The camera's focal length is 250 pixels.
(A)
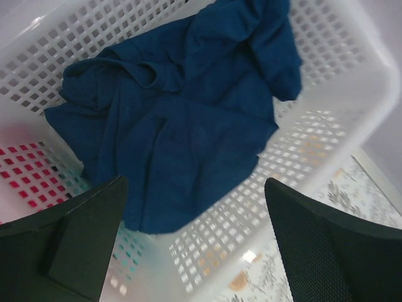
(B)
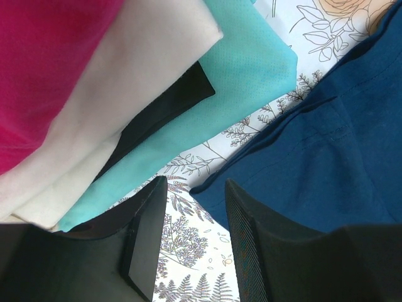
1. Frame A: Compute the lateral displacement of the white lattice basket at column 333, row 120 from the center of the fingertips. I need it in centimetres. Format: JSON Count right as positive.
{"right_cm": 15.2}
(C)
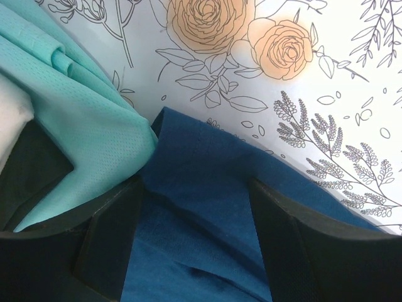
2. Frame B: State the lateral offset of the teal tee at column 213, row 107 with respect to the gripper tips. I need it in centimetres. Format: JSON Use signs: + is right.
{"right_cm": 1.3}
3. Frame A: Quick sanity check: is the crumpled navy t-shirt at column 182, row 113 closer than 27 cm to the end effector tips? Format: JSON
{"value": true}
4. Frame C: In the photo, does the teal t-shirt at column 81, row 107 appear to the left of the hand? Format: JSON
{"value": true}
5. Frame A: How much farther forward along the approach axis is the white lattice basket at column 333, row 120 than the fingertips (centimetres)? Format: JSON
{"value_cm": 11.9}
